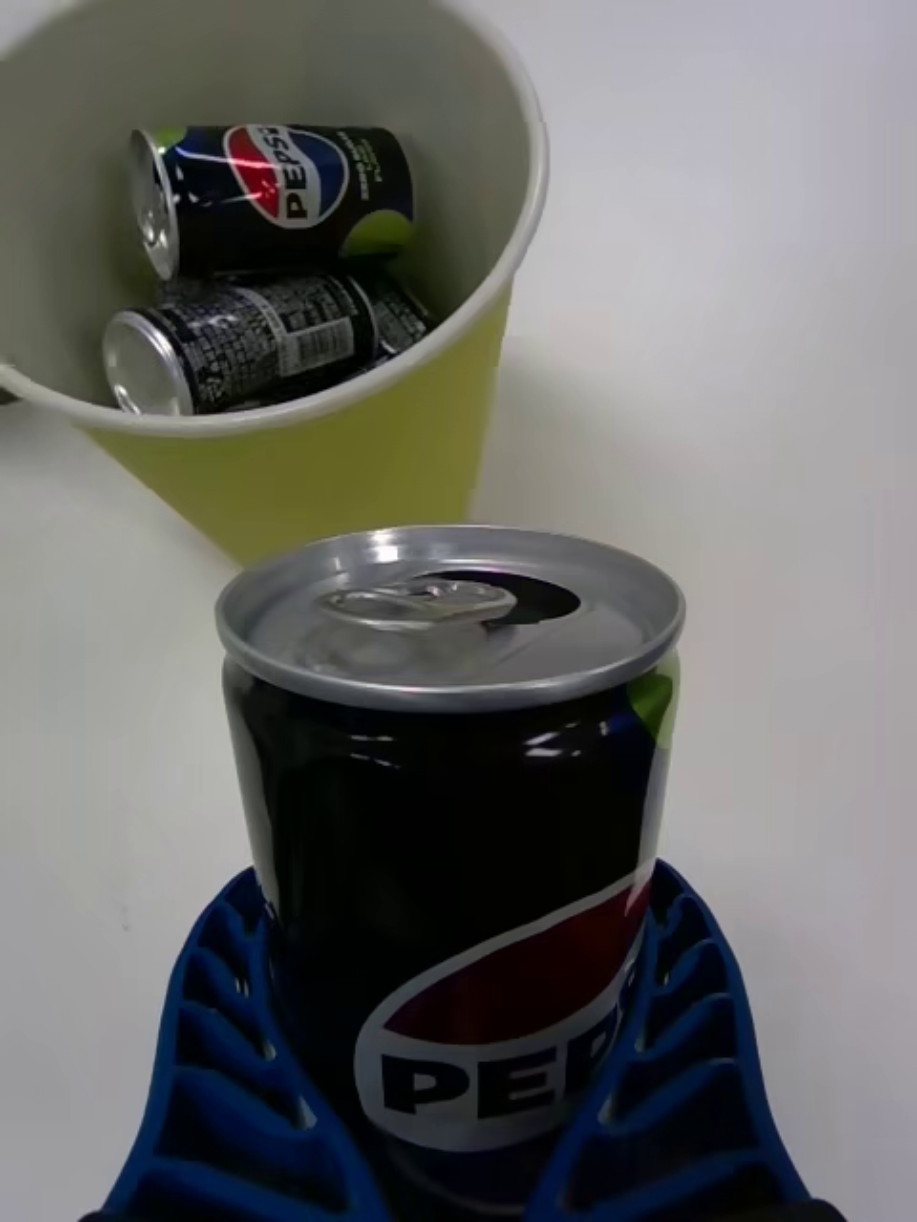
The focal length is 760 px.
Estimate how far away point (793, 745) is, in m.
0.393
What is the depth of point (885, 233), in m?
0.488
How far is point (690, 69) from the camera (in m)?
0.538
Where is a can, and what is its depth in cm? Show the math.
Pixel: (256, 197)
Edge pixels: (134, 204), (410, 190)
Apparent span = √((410 - 134)² + (204 - 190)²) = 276 px
True span ≈ 11.2 cm
Distance from the camera = focal length × true span / apparent span = 760 × 11.2 / 276 = 30.8 cm
